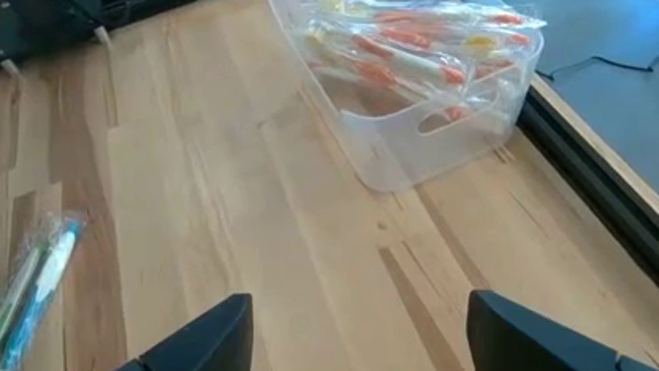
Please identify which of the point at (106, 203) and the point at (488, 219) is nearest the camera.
The point at (488, 219).
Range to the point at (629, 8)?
Around 179.8cm.
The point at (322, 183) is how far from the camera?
Around 39.2cm.
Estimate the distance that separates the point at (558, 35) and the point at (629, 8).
Around 27.5cm.
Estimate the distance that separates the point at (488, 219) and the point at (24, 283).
Around 33.8cm.
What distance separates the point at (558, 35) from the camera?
Around 176.8cm.
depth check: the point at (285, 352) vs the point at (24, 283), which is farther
The point at (24, 283).
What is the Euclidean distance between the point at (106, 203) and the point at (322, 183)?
Around 17.8cm.
